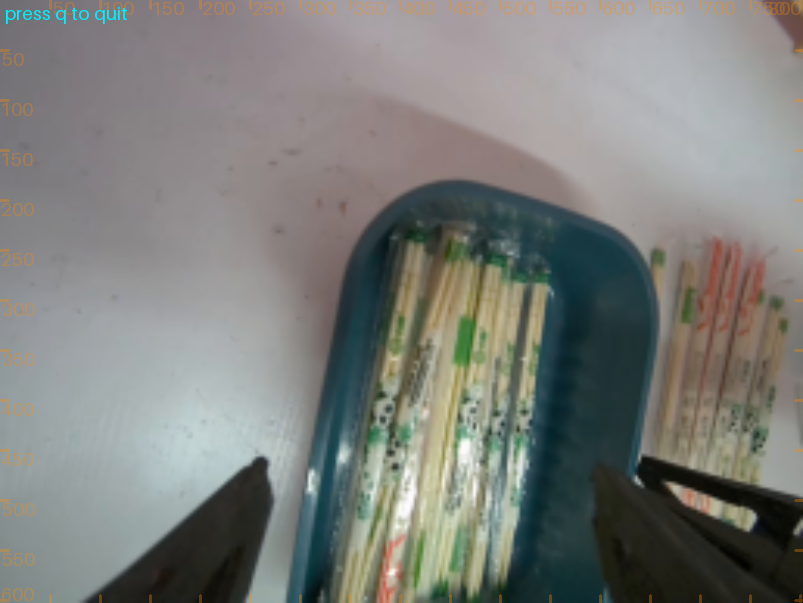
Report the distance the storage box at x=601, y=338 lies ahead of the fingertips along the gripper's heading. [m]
0.098
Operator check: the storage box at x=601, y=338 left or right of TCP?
right
